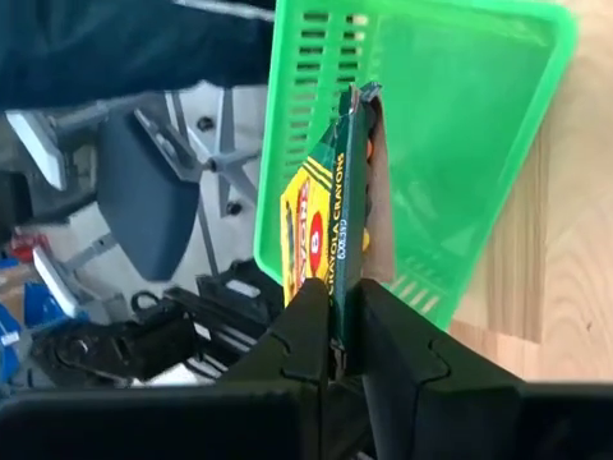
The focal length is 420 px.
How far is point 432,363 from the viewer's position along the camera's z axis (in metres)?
0.064

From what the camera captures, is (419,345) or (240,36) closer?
(419,345)

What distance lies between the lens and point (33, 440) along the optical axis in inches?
1.40

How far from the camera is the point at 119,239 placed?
1.405m

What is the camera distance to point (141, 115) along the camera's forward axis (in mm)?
1158

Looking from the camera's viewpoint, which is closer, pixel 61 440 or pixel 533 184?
pixel 61 440

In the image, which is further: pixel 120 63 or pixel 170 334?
pixel 120 63

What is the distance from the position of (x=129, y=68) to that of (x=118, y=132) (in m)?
0.631

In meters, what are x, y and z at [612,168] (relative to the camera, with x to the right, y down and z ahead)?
(0.134, -0.027, 0.181)

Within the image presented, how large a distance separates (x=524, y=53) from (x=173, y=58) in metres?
0.564

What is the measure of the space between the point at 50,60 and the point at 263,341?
2.031 feet

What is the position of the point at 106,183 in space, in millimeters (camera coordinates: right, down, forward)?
(-644, -150, 1334)

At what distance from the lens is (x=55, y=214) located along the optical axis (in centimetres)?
141.5

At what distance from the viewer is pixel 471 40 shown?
0.197m

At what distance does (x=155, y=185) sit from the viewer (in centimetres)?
111.4

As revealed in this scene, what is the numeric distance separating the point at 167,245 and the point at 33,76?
721mm

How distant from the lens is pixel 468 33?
0.647ft
